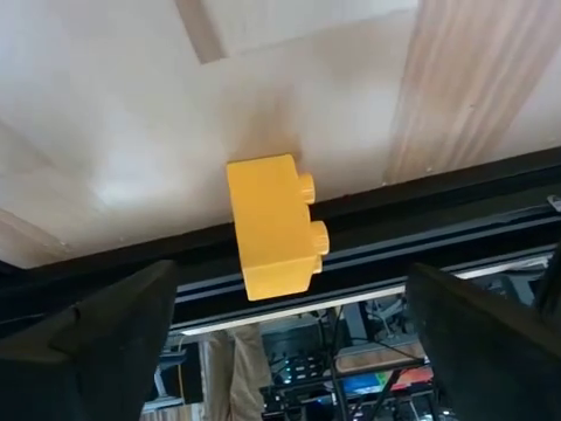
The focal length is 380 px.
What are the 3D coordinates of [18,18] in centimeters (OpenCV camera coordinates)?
(-4.2, -3.1, 5.9)

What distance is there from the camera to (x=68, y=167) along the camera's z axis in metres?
0.094

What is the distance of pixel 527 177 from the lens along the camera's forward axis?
13.3 centimetres

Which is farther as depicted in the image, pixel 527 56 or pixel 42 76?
pixel 527 56

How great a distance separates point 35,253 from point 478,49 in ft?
0.484

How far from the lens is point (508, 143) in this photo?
126 millimetres

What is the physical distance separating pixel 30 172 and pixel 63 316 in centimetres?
4.5

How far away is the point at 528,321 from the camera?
0.238 ft

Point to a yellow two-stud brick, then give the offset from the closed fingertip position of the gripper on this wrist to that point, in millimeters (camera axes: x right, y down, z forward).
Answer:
(276, 228), offset (-5, -14, -8)

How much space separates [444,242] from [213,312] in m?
0.101

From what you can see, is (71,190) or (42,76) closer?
(42,76)

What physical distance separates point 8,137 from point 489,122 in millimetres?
125

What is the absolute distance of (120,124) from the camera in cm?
8.4

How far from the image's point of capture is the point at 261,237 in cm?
10.1

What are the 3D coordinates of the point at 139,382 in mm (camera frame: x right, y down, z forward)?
(-31, 38, 81)

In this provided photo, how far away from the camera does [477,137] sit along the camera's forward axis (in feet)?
0.389

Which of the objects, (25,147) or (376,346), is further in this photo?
(376,346)

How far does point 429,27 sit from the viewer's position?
0.255ft
